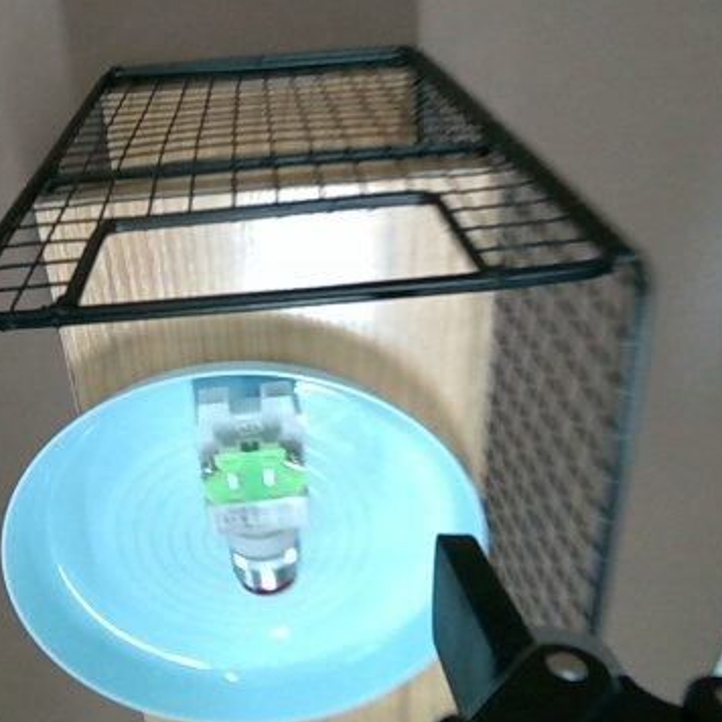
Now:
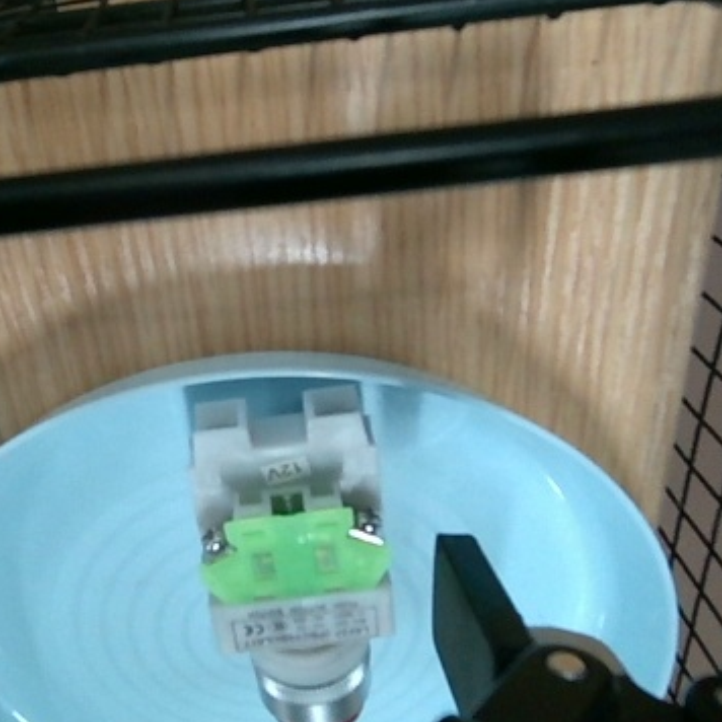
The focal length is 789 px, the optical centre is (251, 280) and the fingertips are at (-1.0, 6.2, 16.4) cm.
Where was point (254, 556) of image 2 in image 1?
[231, 475]
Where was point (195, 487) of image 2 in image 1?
[198, 437]
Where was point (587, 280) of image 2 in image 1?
[427, 324]
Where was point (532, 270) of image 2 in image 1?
[396, 318]
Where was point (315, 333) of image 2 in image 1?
[269, 350]
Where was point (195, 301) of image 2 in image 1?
[200, 330]
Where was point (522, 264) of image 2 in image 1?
[390, 315]
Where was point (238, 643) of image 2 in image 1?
[220, 529]
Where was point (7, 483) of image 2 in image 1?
[83, 438]
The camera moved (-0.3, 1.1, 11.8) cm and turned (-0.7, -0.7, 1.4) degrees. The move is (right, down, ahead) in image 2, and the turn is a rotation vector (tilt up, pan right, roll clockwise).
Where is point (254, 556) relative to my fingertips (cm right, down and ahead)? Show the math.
Match in image 1: (231, 475)
Lens distortion: small
Corrected for the turn = (231, 475) rotated by (0.7, 0.7, -1.4) degrees = (245, 465)
Parallax in y = 465 - 556 = -91 px
Pixels from centre = 465 - 280 = 185 px
Depth = (focal length * move down - pixels from centre * move ahead) / parallax = (789 * 1.1 - 185 * 11.8) / (-91) = (867.9 - 2183) / (-91) = -1315.1 / (-91) = 14.5 cm
Right of the camera = (x - centre x) * depth / focal length = (254 - 251) * 14.5 / 789 = 0.1 cm
Down from the camera = (y - centre y) * depth / focal length = (556 - 280) * 14.5 / 789 = 5.1 cm
Offset = (right, down, depth) - fingertips = (0.1, 5.1, 14.5) - (-1.0, 6.2, 16.4) = (1.1, -1.1, -1.9) cm
If I closed now, would that point be between the fingertips? maybe
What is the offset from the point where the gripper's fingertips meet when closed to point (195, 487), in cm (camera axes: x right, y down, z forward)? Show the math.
Match in image 1: (198, 437)
Lens distortion: small
Corrected for the turn = (198, 437) rotated by (0.7, 0.7, -1.4) degrees = (212, 428)
Parallax in y = 428 - 487 = -59 px
Pixels from centre = 428 - 280 = 148 px
Depth = (focal length * move down - pixels from centre * move ahead) / parallax = (789 * 1.1 - 148 * 11.8) / (-59) = (867.9 - 1746.4) / (-59) = -878.5 / (-59) = 14.9 cm
Right of the camera = (x - centre x) * depth / focal length = (195 - 251) * 14.9 / 789 = -1.1 cm
Down from the camera = (y - centre y) * depth / focal length = (487 - 280) * 14.9 / 789 = 3.9 cm
Offset = (right, down, depth) - fingertips = (-1.1, 3.9, 14.9) - (-1.0, 6.2, 16.4) = (-0.1, -2.3, -1.5) cm
If I closed now, would that point be between the fingertips? no
